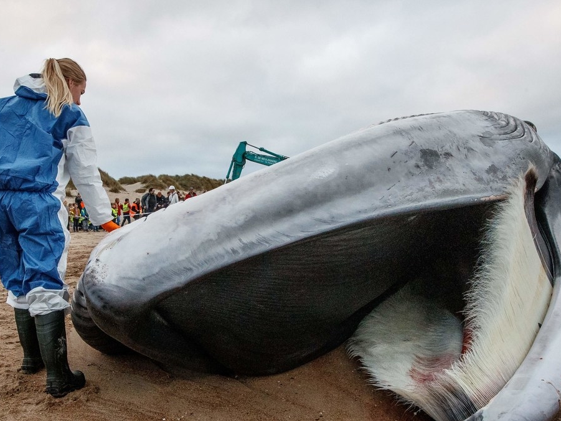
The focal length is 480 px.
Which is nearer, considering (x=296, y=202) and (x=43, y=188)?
(x=296, y=202)

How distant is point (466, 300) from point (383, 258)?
0.52 metres

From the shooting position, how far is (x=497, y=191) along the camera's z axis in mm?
2340

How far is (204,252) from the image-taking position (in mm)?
1902

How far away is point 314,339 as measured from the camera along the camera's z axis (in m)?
2.43

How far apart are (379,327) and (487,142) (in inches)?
42.2

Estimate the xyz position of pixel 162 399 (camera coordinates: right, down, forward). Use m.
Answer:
(-0.60, 0.96, 2.36)

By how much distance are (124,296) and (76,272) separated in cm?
468

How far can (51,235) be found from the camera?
255 cm

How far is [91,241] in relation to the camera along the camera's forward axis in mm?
12606

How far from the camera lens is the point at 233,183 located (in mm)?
2158

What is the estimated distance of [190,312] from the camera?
197cm

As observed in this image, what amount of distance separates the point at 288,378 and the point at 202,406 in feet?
1.59

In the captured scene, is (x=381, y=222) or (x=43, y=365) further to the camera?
(x=43, y=365)

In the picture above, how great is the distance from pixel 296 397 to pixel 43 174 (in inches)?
70.7

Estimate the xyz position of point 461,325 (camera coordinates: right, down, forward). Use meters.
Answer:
(0.89, 0.58, 2.46)

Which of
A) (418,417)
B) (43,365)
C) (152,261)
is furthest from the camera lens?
(43,365)

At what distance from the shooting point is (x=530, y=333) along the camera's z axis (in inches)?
90.1

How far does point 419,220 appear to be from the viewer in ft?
7.10

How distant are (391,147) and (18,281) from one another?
2.12m

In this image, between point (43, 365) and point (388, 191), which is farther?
point (43, 365)

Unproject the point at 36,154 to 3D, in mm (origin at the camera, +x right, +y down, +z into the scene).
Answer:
(-1351, -306, 2590)

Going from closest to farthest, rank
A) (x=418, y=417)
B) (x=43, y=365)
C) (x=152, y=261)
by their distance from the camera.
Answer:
(x=152, y=261) → (x=418, y=417) → (x=43, y=365)
